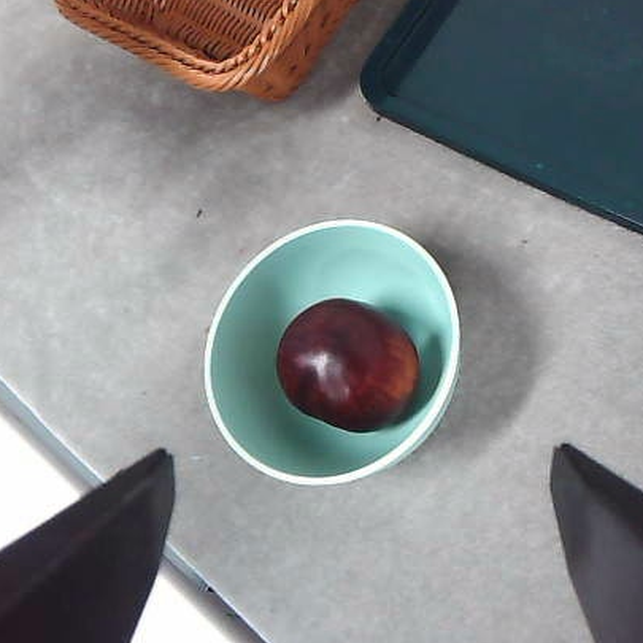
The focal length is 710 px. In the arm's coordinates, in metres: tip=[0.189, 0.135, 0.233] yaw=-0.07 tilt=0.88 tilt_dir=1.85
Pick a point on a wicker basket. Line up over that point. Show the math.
Wicker basket: at (215, 0)
Going straight down, the gripper lands at: (548, 572)
Error right in the picture ≈ -0.182 m
Error up in the picture ≈ 0.361 m
Picture right, in the arm's axes = (cos(yaw), sin(yaw)) = (cos(-0.07), sin(-0.07)) = (0.998, -0.070)
Picture up, in the arm's axes = (-sin(yaw), cos(yaw)) = (0.070, 0.998)
Move = error right · picture right + error up · picture up = -0.182 · (0.998, -0.070) + 0.361 · (0.070, 0.998) = (-0.156, 0.373) m
Target = tip + move = (0.189, 0.135) + (-0.156, 0.373) = (0.033, 0.508) m
Length of the move = √((-0.156)² + 0.373²) = 0.404 m
Lined up before moving (within 0.02 m)? 0.404 ≥ 0.02, so no
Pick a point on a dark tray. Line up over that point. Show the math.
Dark tray: at (635, 78)
Going straight down, the gripper lands at: (548, 572)
Error right in the picture ≈ 0.067 m
Error up in the picture ≈ 0.231 m
Picture right, in the arm's axes = (cos(yaw), sin(yaw)) = (cos(-0.07), sin(-0.07)) = (0.998, -0.070)
Picture up, in the arm's axes = (-sin(yaw), cos(yaw)) = (0.070, 0.998)
Move = error right · picture right + error up · picture up = 0.067 · (0.998, -0.070) + 0.231 · (0.070, 0.998) = (0.083, 0.226) m
Target = tip + move = (0.189, 0.135) + (0.083, 0.226) = (0.272, 0.361) m
Length of the move = √(0.083² + 0.226²) = 0.241 m
Lined up before moving (within 0.02 m)? 0.241 ≥ 0.02, so no
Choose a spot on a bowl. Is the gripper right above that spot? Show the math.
Bowl: at (251, 335)
Going straight down, the gripper lands at: (548, 572)
Error right in the picture ≈ -0.131 m
Error up in the picture ≈ 0.110 m
Picture right, in the arm's axes = (cos(yaw), sin(yaw)) = (cos(-0.07), sin(-0.07)) = (0.998, -0.070)
Picture up, in the arm's axes = (-sin(yaw), cos(yaw)) = (0.070, 0.998)
Move = error right · picture right + error up · picture up = -0.131 · (0.998, -0.070) + 0.110 · (0.070, 0.998) = (-0.123, 0.119) m
Target = tip + move = (0.189, 0.135) + (-0.123, 0.119) = (0.066, 0.254) m
Length of the move = √((-0.123)² + 0.119²) = 0.171 m
Lined up (within 0.02 m)? 0.171 ≥ 0.02, so no
